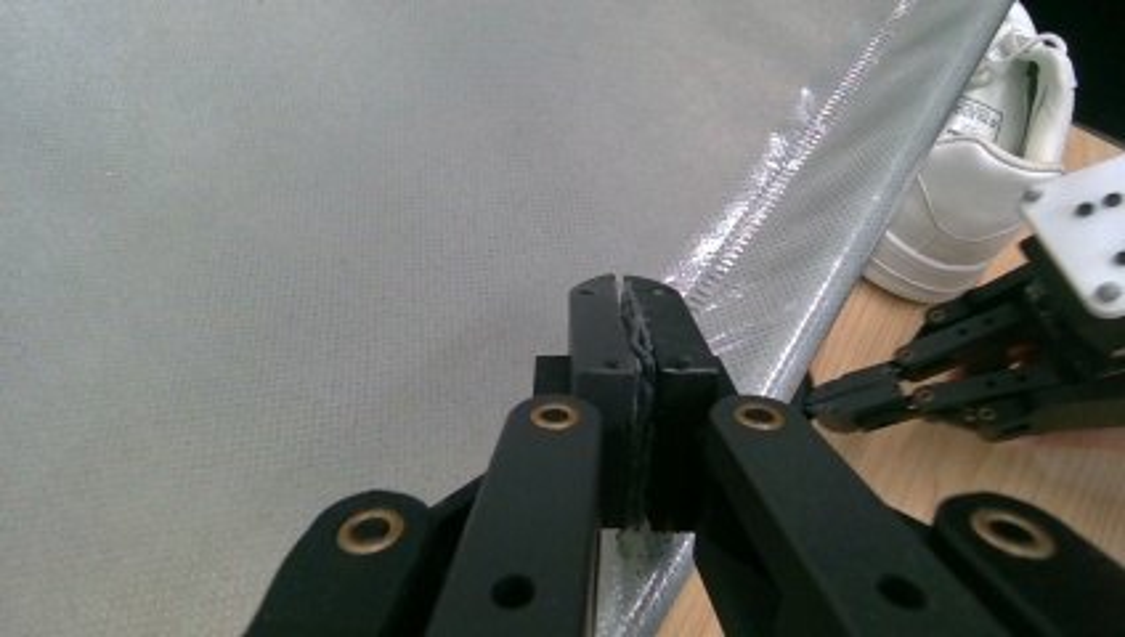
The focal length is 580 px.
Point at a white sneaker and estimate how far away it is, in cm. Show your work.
Position in the image: (967, 211)
Edges: (915, 298), (1063, 43)
Size in the image = √((1063 - 915)² + (298 - 43)²) = 295 px
True size ≈ 15.6 cm
Distance = focal length · true size / size in the image = 580 · 15.6 / 295 = 30.7 cm
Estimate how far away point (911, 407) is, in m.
0.250
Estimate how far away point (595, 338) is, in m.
0.093
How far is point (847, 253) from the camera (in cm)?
11.8
